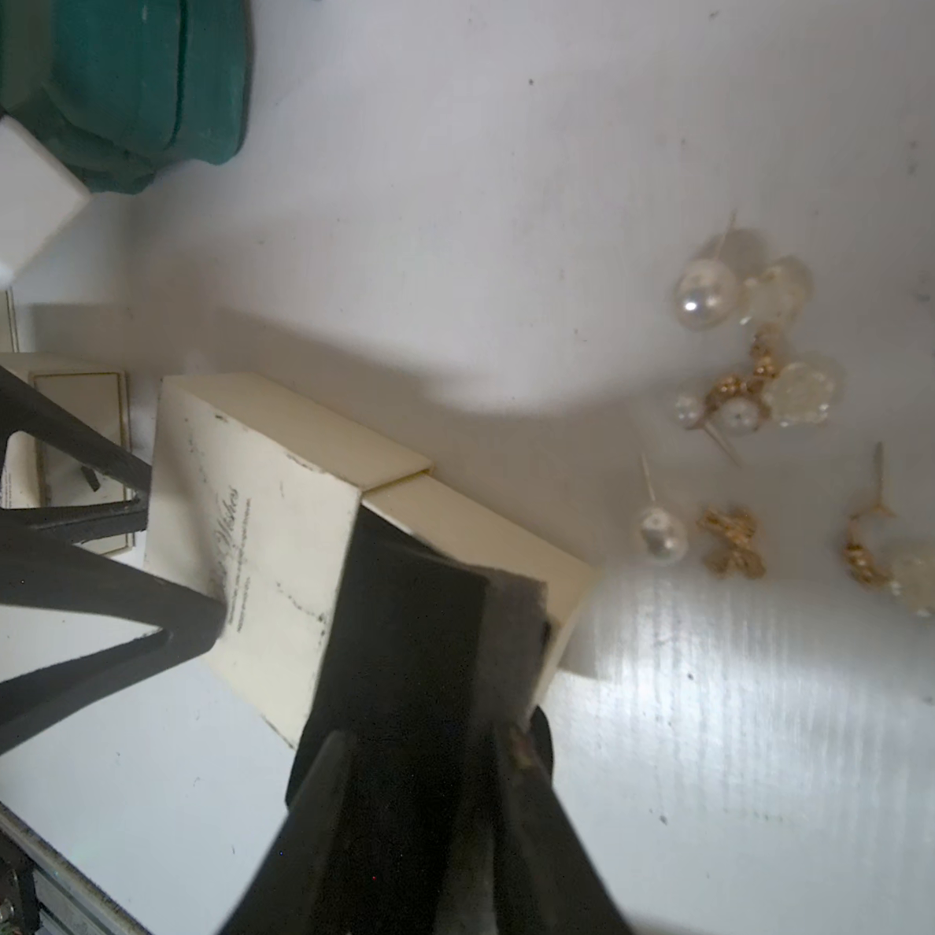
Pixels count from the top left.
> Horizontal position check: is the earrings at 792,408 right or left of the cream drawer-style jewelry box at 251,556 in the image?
Right.
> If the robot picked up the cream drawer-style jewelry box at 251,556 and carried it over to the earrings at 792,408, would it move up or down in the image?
Up.
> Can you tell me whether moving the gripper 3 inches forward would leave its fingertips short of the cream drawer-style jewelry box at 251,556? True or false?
False.
